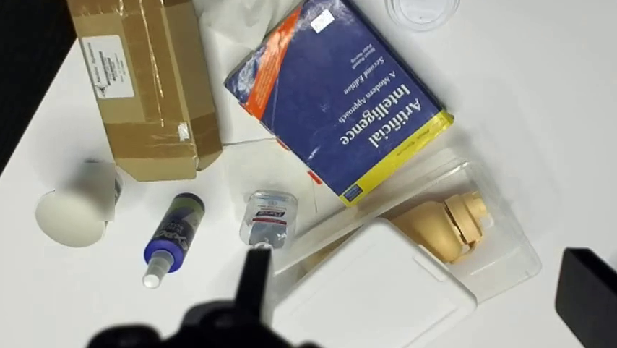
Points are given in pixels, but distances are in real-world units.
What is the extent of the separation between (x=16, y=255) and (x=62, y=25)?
2.891 ft

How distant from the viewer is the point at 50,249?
83.8 centimetres

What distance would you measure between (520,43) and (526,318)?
1.502 ft

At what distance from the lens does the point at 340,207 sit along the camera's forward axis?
2.622 feet

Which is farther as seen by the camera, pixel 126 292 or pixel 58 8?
pixel 58 8

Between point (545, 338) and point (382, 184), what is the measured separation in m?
0.413

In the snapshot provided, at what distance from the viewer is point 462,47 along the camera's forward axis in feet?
2.310

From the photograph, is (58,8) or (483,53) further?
(58,8)

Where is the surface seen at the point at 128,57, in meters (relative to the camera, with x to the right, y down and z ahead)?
(-0.218, -0.141, 0.659)

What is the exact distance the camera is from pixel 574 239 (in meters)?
0.813

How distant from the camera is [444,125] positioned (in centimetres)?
70.3

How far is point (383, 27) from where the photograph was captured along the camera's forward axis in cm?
69.6

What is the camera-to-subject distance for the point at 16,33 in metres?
1.521

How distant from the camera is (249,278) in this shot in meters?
0.136

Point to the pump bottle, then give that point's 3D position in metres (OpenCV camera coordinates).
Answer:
(269, 219), at (-0.052, 0.062, 0.718)

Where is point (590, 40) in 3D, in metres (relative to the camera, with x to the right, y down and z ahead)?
(0.366, -0.172, 0.695)

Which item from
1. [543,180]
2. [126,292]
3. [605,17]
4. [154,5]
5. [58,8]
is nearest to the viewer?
[154,5]

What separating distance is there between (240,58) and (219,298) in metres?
0.398
